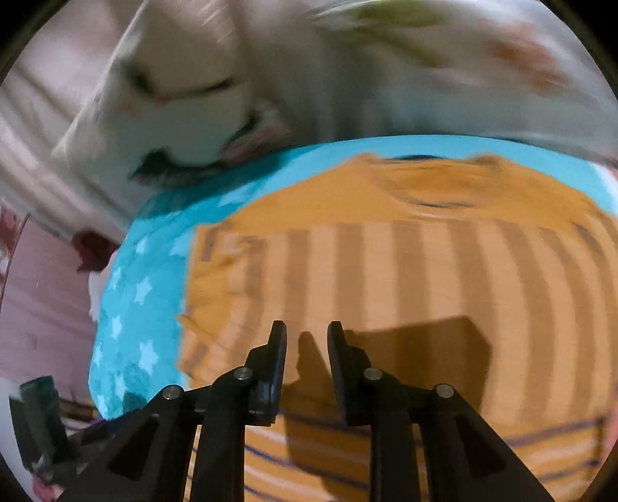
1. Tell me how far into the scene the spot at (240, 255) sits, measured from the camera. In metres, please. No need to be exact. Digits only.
0.21
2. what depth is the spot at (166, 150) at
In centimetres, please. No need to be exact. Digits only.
24
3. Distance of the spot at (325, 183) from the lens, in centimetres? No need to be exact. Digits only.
22
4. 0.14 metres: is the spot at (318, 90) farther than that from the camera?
yes
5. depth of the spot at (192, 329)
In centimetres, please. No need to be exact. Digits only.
20
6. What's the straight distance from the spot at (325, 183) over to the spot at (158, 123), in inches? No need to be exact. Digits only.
8
